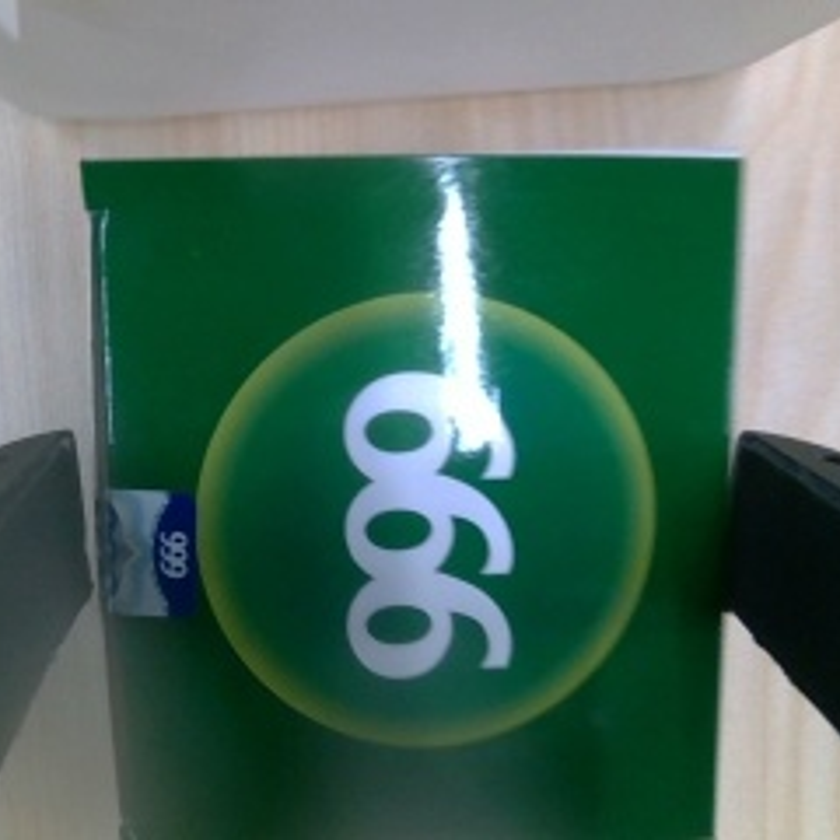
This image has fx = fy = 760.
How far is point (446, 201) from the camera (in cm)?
7.7
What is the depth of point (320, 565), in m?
0.08
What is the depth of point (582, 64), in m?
0.14
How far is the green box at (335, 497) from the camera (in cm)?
8.1
